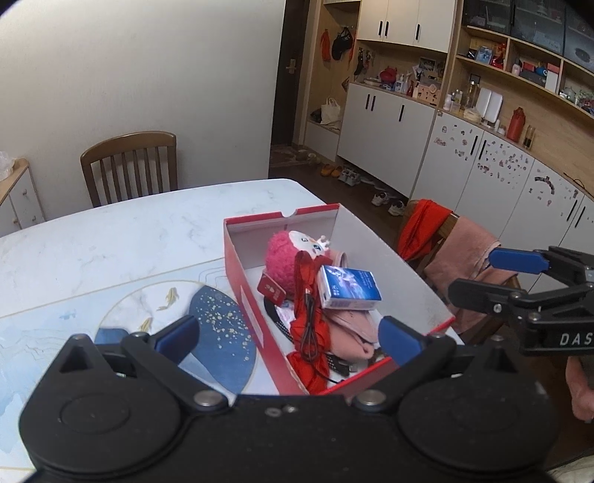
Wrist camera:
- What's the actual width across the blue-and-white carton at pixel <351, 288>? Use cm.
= 5.5
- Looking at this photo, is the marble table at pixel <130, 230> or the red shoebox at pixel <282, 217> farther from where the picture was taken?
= marble table
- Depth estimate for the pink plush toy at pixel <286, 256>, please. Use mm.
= 371
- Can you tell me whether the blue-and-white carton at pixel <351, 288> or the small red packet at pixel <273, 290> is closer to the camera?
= blue-and-white carton
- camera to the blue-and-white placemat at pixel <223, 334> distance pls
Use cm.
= 36.7
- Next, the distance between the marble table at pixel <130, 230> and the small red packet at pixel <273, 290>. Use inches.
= 14.3
